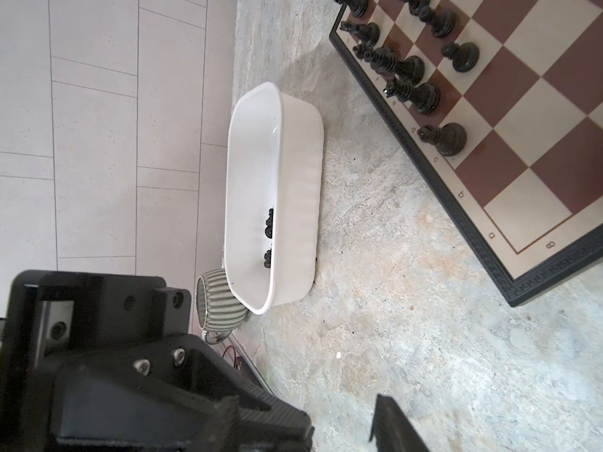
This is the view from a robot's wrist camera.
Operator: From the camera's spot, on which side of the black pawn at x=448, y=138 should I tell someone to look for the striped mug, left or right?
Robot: left
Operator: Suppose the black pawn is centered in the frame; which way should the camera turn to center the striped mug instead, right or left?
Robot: left
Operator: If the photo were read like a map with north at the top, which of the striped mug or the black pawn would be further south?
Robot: the striped mug
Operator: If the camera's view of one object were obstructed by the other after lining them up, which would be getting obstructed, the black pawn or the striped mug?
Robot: the striped mug
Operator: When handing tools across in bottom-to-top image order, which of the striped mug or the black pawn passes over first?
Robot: the striped mug
